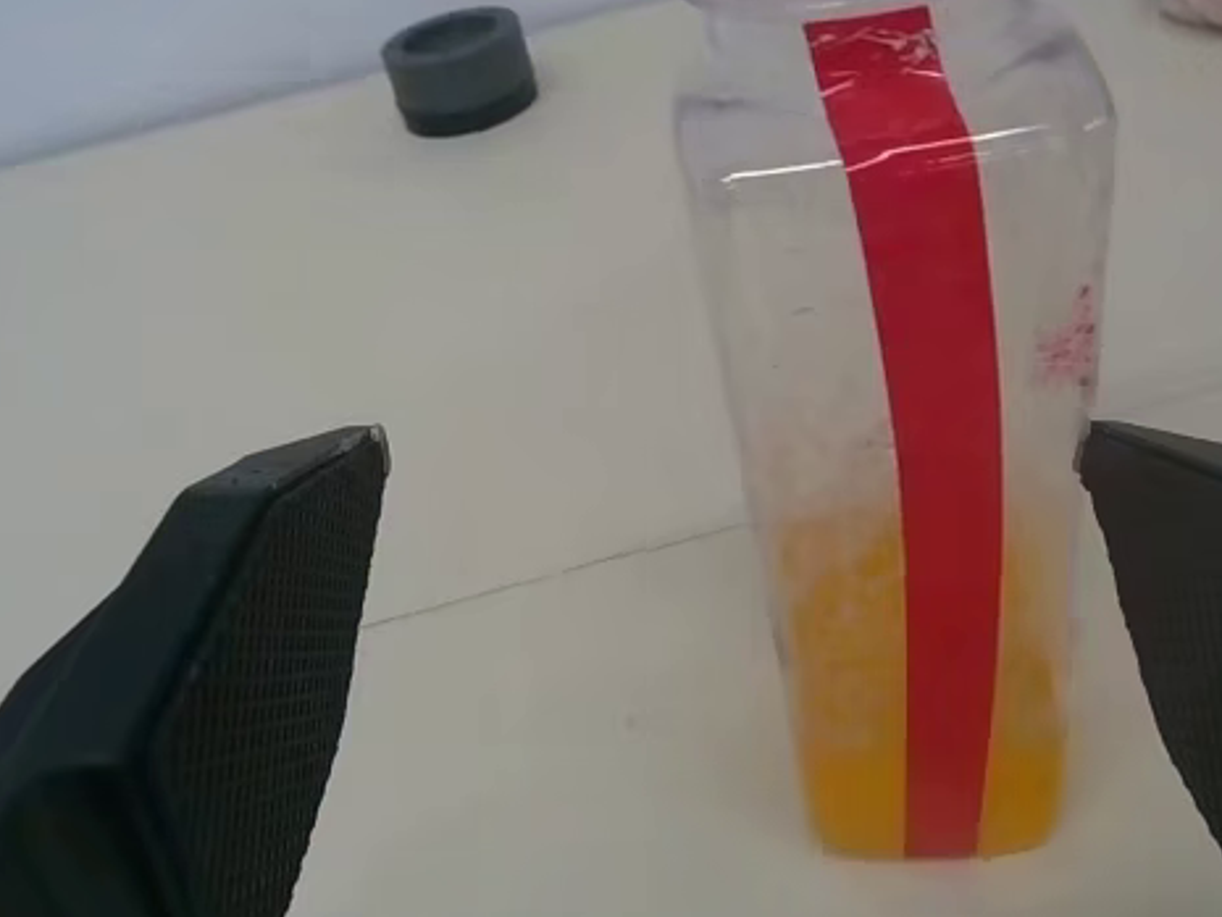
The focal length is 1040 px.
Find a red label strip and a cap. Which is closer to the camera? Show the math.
Red label strip: at (900, 130), depth ~ 10.2 cm
Cap: at (463, 74), depth ~ 44.4 cm
Compare the depths: 10.2 < 44.4
Closer to the camera: red label strip
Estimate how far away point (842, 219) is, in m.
0.105
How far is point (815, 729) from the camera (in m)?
0.158
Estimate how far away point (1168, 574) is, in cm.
8.7
